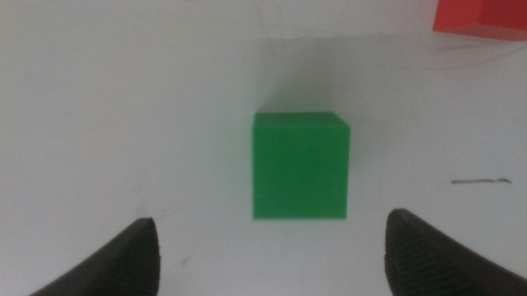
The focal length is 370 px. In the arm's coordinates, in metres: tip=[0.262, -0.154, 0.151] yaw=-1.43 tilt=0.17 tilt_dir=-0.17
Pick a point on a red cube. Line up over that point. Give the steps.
Red cube: pixel (486, 16)
Spot straight below the gripper: (264, 182)
Gap right in the picture ≈ 0.108 m
Gap up in the picture ≈ 0.077 m
Picture right, in the arm's axes = (cos(yaw), sin(yaw)) = (cos(-1.43), sin(-1.43)) = (0.140, -0.990)
Picture up, in the arm's axes = (-sin(yaw), cos(yaw)) = (0.990, 0.140)
Move = gap right × picture right + gap up × picture up = 0.108 × (0.140, -0.990) + 0.077 × (0.990, 0.140) = (0.091, -0.096) m
New position = tip + move = (0.262, -0.154) + (0.091, -0.096) = (0.353, -0.250) m
Distance to move = √(0.091² + (-0.096)²) = 0.132 m
Lined up before moving (within 0.02 m)? 0.132 ≥ 0.02, so no
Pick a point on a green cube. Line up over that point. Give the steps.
Green cube: pixel (300, 166)
Spot straight below the gripper: (264, 182)
Gap right in the picture ≈ 0.018 m
Gap up in the picture ≈ 0.008 m
Picture right, in the arm's axes = (cos(yaw), sin(yaw)) = (cos(-1.43), sin(-1.43)) = (0.140, -0.990)
Picture up, in the arm's axes = (-sin(yaw), cos(yaw)) = (0.990, 0.140)
Move = gap right × picture right + gap up × picture up = 0.018 × (0.140, -0.990) + 0.008 × (0.990, 0.140) = (0.010, -0.017) m
New position = tip + move = (0.262, -0.154) + (0.010, -0.017) = (0.272, -0.171) m
Distance to move = √(0.010² + (-0.017)²) = 0.01972 m
Lined up before moving (within 0.02 m)? 0.01972 < 0.02, so yes
